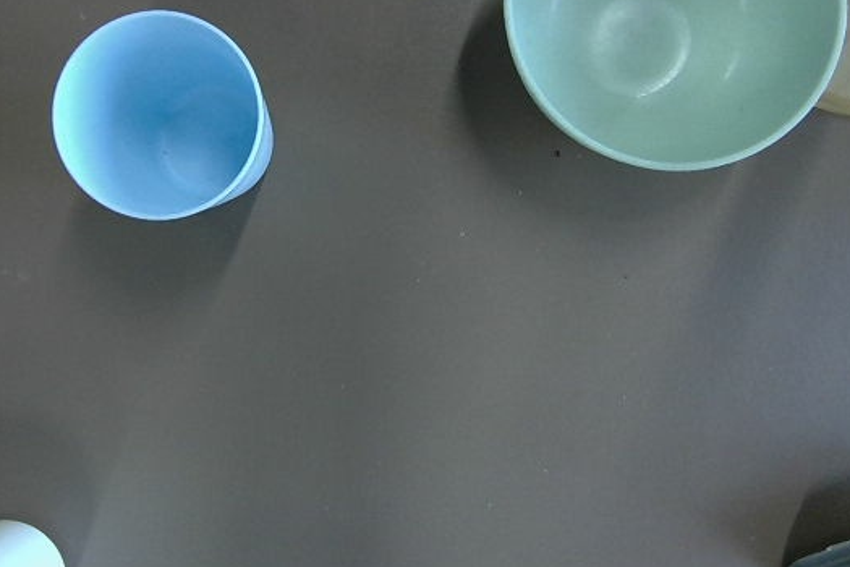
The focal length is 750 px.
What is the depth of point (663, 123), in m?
0.33
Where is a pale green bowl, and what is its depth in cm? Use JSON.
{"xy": [674, 0], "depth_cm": 34.3}
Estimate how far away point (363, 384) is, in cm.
34.8
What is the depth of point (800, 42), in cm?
30.7
